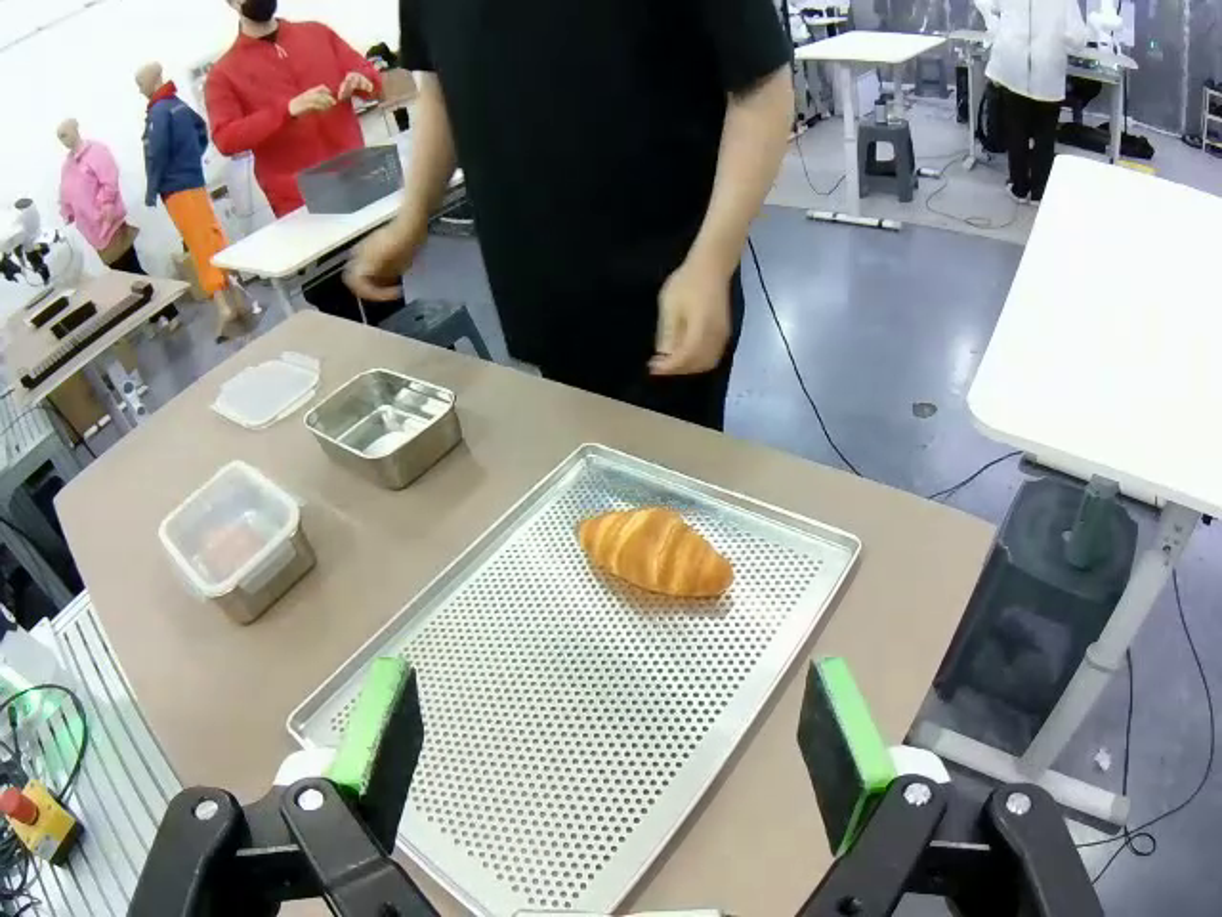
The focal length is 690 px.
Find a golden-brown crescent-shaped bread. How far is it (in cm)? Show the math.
Location: (655, 551)
Endpoints: (580, 540), (731, 563)
Apparent size = sqrt((731 - 580)**2 + (563 - 540)**2) = 153 px
Real size ~ 12.9 cm
Distance from the camera = focal length * real size / apparent size = 690 * 12.9 / 153 = 58.2 cm
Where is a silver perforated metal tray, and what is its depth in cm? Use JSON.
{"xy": [516, 705], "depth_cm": 50.1}
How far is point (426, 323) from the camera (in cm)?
213.7
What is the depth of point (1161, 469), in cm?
54.1
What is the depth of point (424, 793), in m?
0.454
